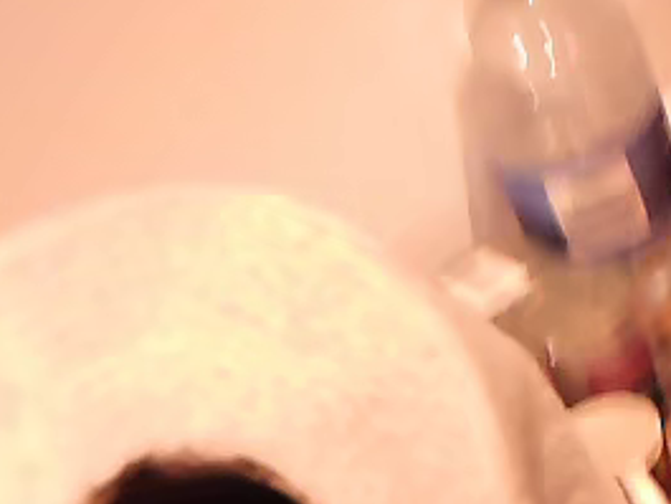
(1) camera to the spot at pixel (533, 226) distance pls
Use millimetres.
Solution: I'd say 978 mm.
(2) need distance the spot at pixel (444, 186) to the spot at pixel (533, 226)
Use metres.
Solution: ~0.086 m
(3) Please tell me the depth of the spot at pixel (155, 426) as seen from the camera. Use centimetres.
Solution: Approximately 11.0 cm.
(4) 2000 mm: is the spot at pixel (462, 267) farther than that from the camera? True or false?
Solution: false
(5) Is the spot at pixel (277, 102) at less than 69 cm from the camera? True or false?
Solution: false
